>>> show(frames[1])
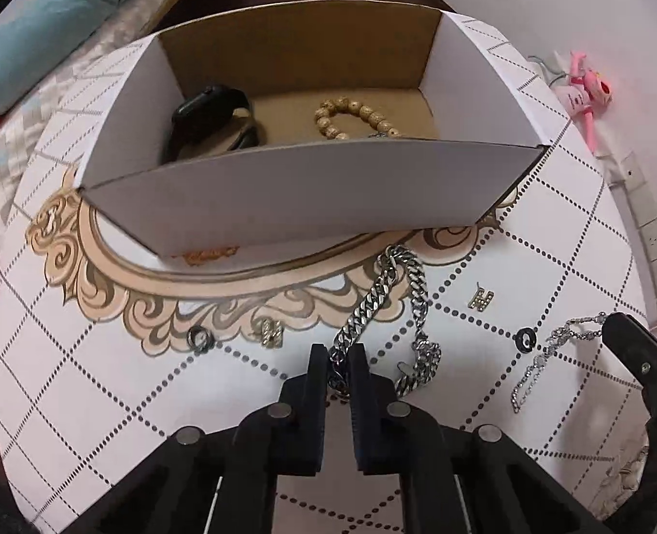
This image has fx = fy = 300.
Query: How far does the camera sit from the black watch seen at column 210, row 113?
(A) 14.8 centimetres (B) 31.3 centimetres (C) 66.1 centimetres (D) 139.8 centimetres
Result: (A) 14.8 centimetres
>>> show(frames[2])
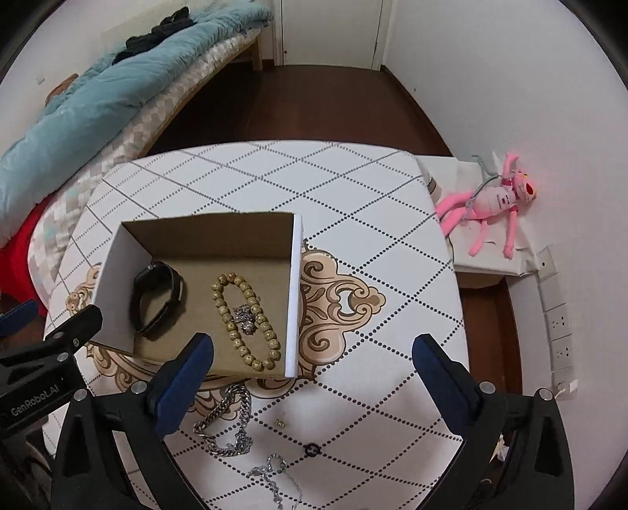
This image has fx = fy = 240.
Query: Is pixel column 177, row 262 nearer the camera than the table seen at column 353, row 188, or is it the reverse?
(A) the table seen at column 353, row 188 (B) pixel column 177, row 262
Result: (B) pixel column 177, row 262
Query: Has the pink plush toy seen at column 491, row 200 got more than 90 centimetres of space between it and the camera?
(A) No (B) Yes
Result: (A) No
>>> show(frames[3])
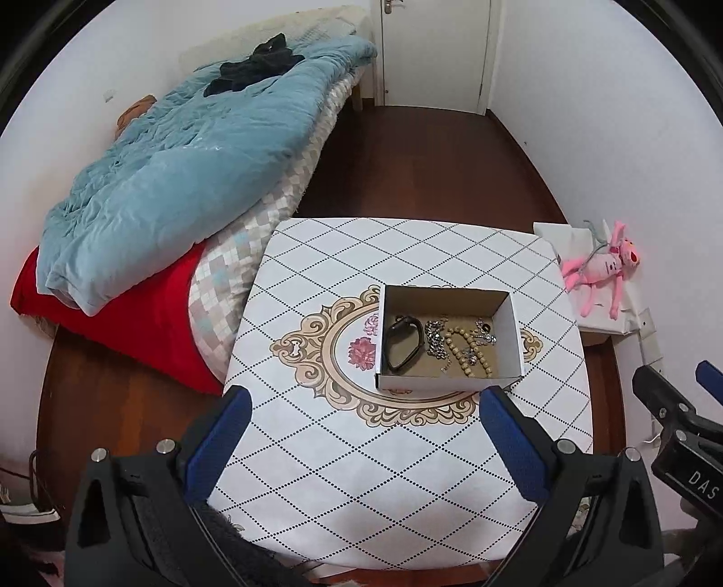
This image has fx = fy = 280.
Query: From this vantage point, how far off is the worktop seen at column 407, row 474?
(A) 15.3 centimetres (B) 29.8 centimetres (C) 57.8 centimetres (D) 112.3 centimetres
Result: (B) 29.8 centimetres
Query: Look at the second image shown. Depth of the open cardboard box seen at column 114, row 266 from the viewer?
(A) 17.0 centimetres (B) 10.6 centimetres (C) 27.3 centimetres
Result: (A) 17.0 centimetres
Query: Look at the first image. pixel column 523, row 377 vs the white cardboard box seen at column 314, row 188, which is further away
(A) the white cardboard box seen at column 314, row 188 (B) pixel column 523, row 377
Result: (B) pixel column 523, row 377
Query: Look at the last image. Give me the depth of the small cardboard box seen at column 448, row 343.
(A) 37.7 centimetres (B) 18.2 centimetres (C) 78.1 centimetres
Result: (A) 37.7 centimetres
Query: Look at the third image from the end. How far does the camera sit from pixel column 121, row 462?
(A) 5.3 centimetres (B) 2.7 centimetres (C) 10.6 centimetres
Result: (C) 10.6 centimetres
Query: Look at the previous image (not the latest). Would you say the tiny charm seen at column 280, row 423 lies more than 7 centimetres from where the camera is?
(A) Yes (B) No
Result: (A) Yes
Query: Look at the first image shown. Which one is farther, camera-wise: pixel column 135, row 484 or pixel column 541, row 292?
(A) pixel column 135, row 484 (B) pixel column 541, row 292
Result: (B) pixel column 541, row 292
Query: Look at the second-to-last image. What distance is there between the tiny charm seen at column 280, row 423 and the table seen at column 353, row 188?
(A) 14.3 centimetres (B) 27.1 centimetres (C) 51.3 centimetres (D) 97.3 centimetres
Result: (B) 27.1 centimetres
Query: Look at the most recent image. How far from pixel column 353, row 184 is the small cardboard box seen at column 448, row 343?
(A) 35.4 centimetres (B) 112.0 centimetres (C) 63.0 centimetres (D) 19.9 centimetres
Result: (B) 112.0 centimetres
